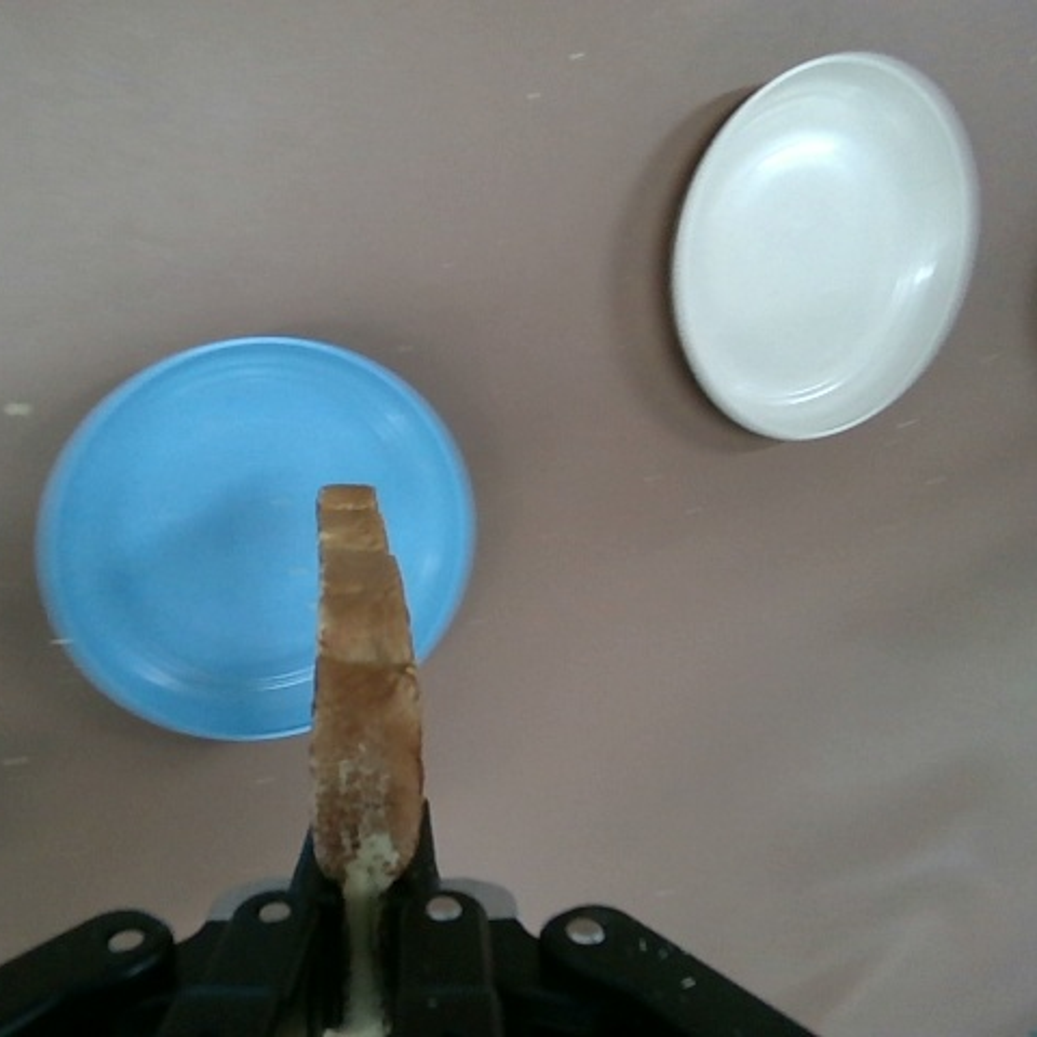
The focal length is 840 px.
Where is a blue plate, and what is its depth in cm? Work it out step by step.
Pixel: (176, 541)
Opposite edges: (67, 646), (438, 419)
Span in the image = √((438 − 67)² + (646 − 419)²) = 435 px
Physical span ≈ 19.9 cm
Depth = focal length × physical span ÷ span in the image = 840 × 19.9 ÷ 435 = 38.4 cm
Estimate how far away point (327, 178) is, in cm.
37.7
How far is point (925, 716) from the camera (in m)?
0.62
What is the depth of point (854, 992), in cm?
69.4
